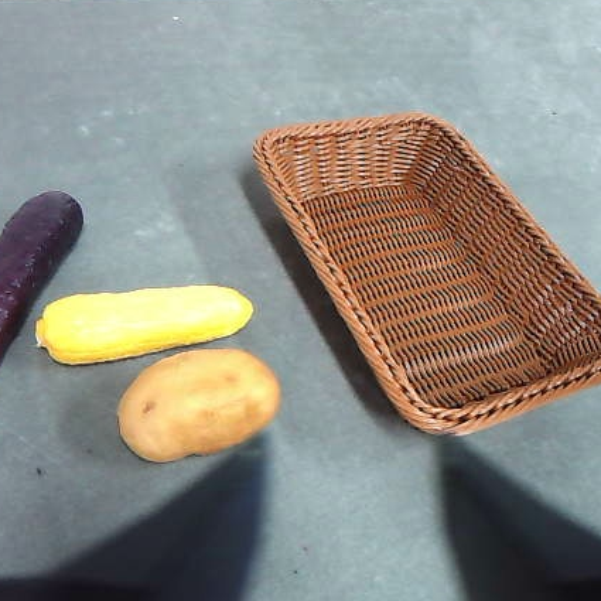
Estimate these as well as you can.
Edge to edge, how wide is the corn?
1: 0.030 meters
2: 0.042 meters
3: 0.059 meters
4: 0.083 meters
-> 2
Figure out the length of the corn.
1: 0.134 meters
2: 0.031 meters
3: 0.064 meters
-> 1
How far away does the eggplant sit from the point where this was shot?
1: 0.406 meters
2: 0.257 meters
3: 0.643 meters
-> 1
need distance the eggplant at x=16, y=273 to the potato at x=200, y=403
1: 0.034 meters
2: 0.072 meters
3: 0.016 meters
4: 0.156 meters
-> 4
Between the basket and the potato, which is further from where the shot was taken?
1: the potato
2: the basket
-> 2
